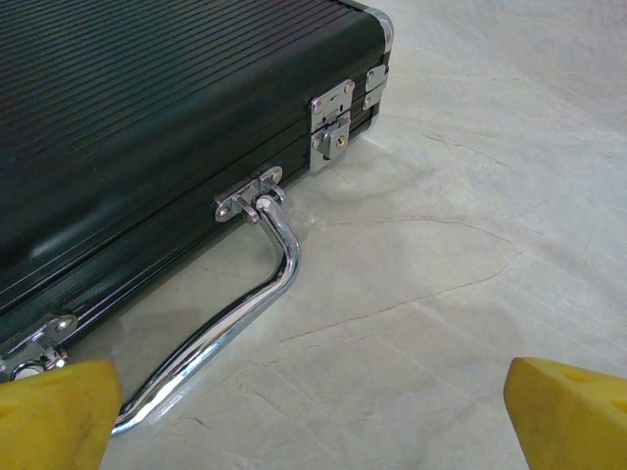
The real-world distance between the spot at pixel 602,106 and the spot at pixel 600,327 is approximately 17cm.
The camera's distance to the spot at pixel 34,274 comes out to 11cm.
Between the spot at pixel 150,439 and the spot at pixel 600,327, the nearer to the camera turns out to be the spot at pixel 150,439.
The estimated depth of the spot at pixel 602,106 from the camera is 25cm.
